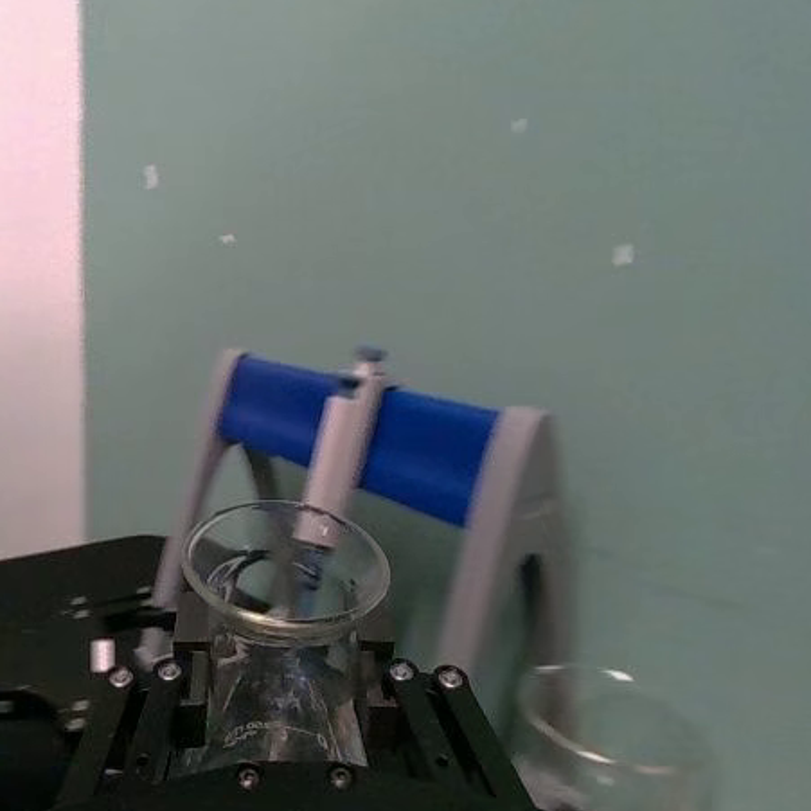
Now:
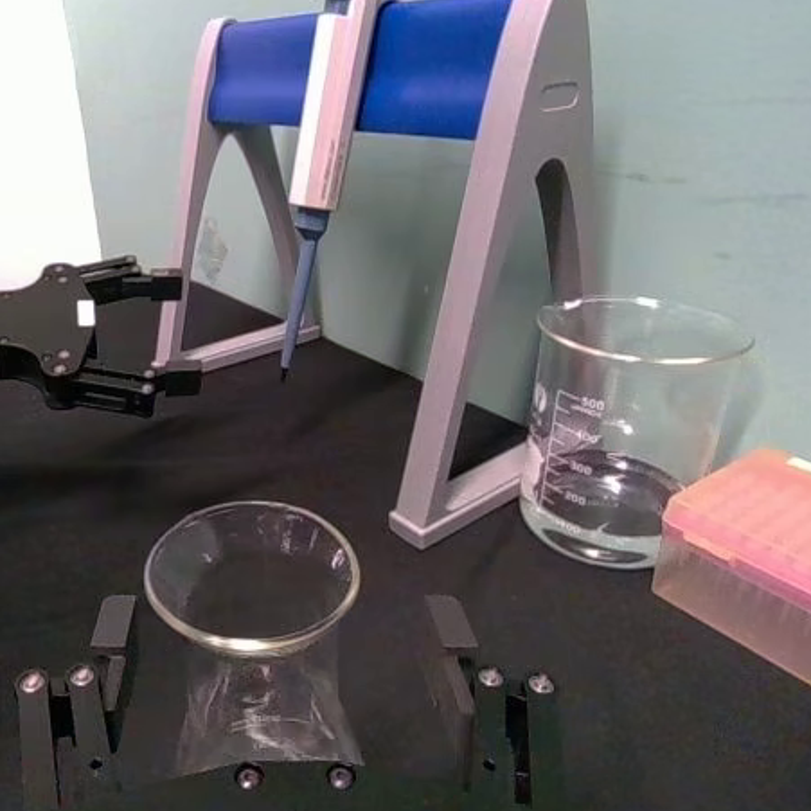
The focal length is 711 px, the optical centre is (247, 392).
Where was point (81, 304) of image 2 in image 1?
[97, 645]
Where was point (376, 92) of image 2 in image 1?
[378, 461]
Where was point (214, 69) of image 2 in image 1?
[229, 394]
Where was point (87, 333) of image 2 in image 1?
[104, 682]
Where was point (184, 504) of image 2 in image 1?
out of view
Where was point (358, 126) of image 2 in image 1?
[361, 485]
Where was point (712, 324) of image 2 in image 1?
[678, 711]
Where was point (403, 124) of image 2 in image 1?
[401, 496]
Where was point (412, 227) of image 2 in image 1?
[397, 545]
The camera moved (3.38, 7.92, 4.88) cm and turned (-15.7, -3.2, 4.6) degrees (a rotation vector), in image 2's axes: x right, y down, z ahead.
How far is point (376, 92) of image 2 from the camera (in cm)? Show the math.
Same point in image 1: (378, 461)
Lens distortion: small
Corrected for the turn = (378, 461) rotated by (15.7, 3.2, -4.6) degrees = (419, 252)
Disparity in y = 252 - 92 = 160 px
Pixels from centre = 252 - 392 = -140 px
Depth = (focal length * move down - pixels from centre * move ahead) / disparity = (711 * 7.92 - (-140) * 4.88) / 160 = (5631.12 - (-683.2)) / 160 = 6314.32 / 160 = 39.5 cm
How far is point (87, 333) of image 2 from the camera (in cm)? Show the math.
Same point in image 1: (104, 682)
Lens distortion: small
Corrected for the turn = (104, 682) rotated by (15.7, 3.2, -4.6) degrees = (168, 479)
Disparity in y = 479 - 333 = 146 px
Pixels from centre = 479 - 392 = 87 px
Depth = (focal length * move down - pixels from centre * move ahead) / disparity = (711 * 7.92 - 87 * 4.88) / 146 = (5631.12 - 424.56) / 146 = 5206.56 / 146 = 35.7 cm
